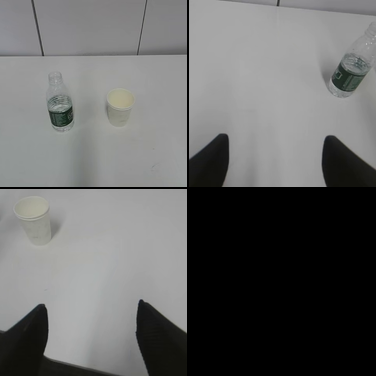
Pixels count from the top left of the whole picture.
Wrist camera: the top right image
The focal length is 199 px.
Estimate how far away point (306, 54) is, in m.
0.513
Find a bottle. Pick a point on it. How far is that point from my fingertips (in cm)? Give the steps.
Where the fingertips would meet: at (278, 143), depth ≈ 12.0 cm
Bottle: at (350, 69), depth ≈ 37.3 cm
Forward = object depth − fingertip depth = 37.3 − 12.0 = 25.3 cm
Right of the fingertips ≈ 13.9 cm
Down from the fingertips ≈ -7.2 cm
Total distance = √(forward² + right² + down²) = √(25.3² + 13.9² + (-7.2)²) = 29.8 cm
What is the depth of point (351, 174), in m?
0.083
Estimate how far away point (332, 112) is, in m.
0.407
